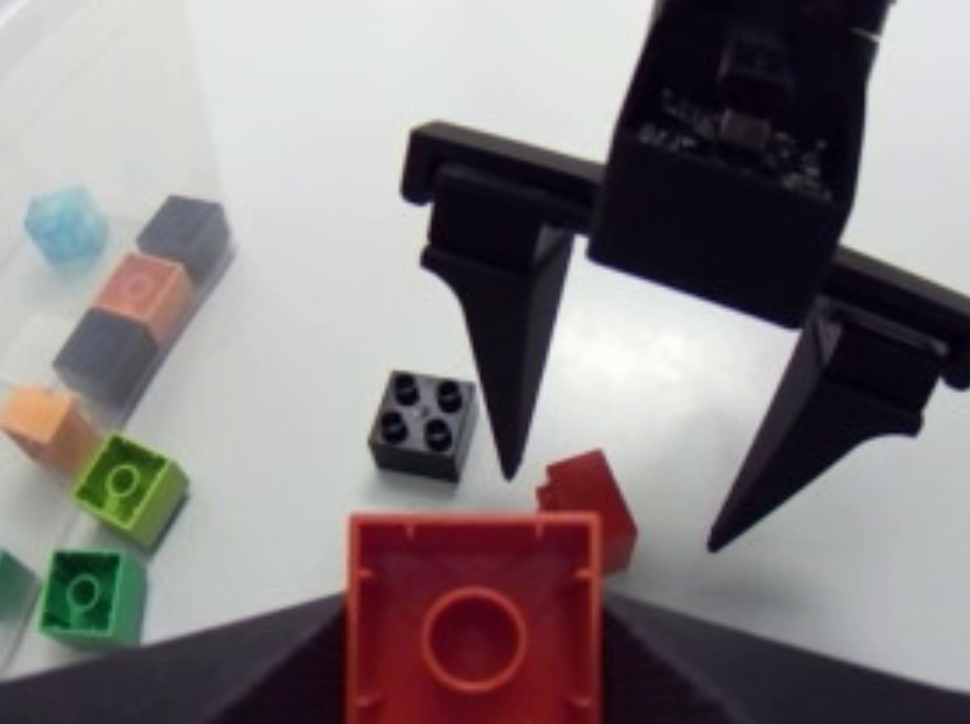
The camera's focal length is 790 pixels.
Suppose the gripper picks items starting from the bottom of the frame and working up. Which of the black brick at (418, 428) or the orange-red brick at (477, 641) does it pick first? the orange-red brick
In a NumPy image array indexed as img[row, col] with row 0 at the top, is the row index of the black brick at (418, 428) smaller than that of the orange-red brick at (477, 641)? yes
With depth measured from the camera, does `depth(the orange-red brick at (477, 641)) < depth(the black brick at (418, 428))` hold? yes
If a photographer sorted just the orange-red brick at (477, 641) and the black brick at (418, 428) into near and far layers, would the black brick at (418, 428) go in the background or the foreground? the background
